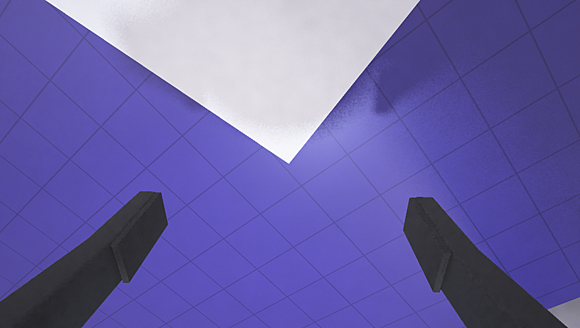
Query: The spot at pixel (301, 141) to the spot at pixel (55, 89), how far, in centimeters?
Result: approximately 15.9 centimeters
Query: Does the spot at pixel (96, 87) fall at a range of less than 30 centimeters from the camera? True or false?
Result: true
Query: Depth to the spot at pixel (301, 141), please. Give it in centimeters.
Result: approximately 19.1 centimeters
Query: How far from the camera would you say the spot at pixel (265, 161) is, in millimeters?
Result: approximately 199 millimeters
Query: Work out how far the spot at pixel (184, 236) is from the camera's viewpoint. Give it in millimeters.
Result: approximately 232 millimeters
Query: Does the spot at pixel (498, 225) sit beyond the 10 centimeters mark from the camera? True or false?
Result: true
